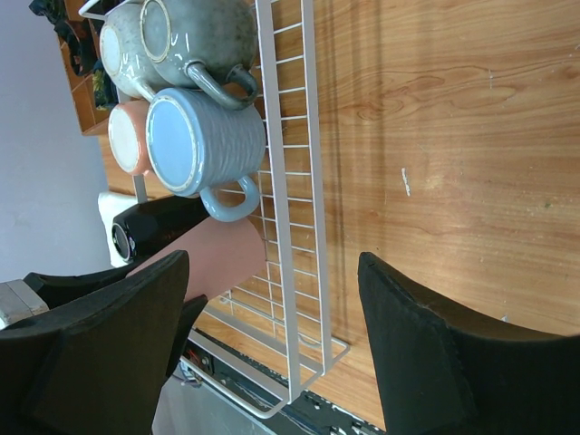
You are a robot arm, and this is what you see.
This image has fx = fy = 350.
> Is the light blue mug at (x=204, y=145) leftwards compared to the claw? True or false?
True
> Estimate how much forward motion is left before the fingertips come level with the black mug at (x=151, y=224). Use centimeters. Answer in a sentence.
The approach-axis offset between the TCP and the black mug at (x=151, y=224) is 16.6 cm.
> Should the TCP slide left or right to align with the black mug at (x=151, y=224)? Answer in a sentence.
To bring the tool in line with the black mug at (x=151, y=224), nudge it left.
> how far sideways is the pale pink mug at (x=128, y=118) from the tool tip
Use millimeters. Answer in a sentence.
The off-center distance of the pale pink mug at (x=128, y=118) from the gripper centerline is 163 mm left.
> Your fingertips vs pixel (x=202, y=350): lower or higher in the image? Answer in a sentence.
In the image, the fingertips appear higher than pixel (x=202, y=350).
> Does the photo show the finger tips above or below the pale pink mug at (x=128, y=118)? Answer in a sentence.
In the photo, the finger tips are below the pale pink mug at (x=128, y=118).
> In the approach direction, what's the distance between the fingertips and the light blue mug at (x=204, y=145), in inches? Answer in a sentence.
The axial distance from the jaws to the light blue mug at (x=204, y=145) is 6.3 in.
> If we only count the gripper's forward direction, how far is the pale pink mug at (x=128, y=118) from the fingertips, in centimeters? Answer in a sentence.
Counting only the direction the gripper points, the pale pink mug at (x=128, y=118) is ahead of the jaw tips by 23.8 cm.
